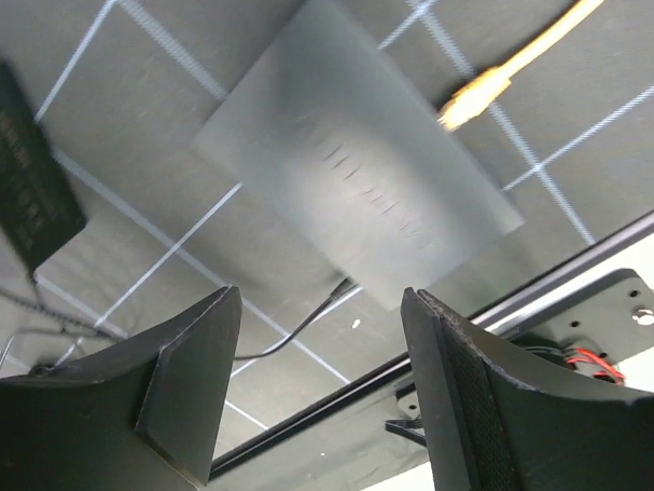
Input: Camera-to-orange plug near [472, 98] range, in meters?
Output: 0.211
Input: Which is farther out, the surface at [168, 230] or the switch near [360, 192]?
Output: surface at [168, 230]
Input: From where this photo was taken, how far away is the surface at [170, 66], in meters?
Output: 0.225
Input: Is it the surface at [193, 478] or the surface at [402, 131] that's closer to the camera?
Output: surface at [193, 478]
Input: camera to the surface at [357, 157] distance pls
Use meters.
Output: 0.220
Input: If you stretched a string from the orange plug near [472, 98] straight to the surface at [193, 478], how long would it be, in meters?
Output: 0.200
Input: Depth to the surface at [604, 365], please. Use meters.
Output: 0.302
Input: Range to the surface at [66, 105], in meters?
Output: 0.241
